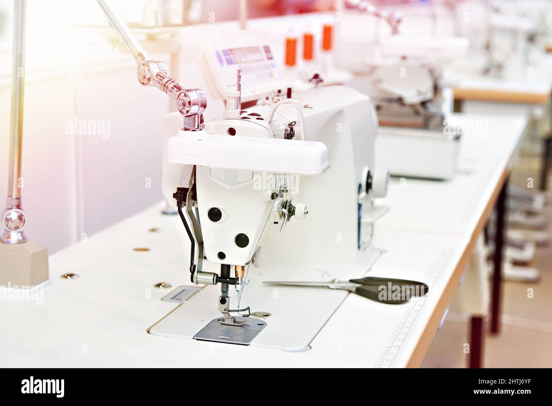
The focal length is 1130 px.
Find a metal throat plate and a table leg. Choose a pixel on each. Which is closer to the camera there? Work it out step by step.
Metal throat plate: at (232, 331), depth ~ 140.3 cm
Table leg: at (498, 259), depth ~ 284.9 cm
Compare the depths: 140.3 < 284.9
Answer: metal throat plate
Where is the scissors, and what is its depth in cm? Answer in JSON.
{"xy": [372, 288], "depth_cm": 153.5}
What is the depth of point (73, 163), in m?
1.89
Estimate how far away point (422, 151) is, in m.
2.17
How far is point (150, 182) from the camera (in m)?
2.15
